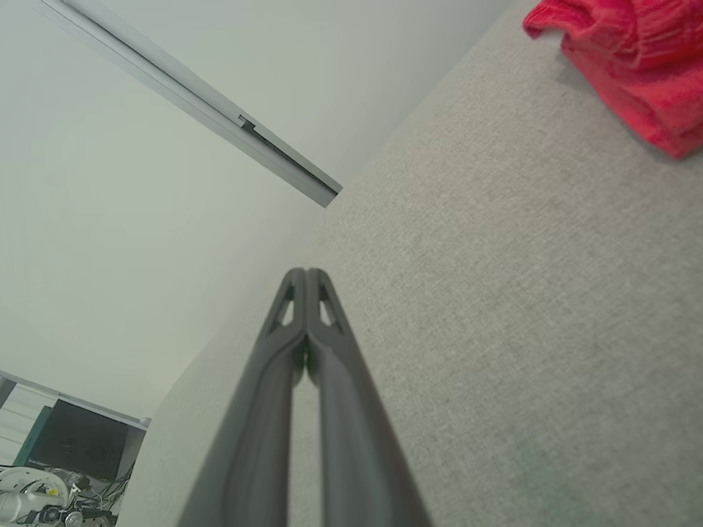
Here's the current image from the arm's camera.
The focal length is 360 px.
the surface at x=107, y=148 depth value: 64.6 centimeters
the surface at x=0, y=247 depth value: 72.9 centimeters
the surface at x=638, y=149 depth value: 18.2 centimeters
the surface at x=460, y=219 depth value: 24.7 centimeters
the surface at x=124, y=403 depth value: 111.1 centimeters
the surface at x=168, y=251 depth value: 79.5 centimeters
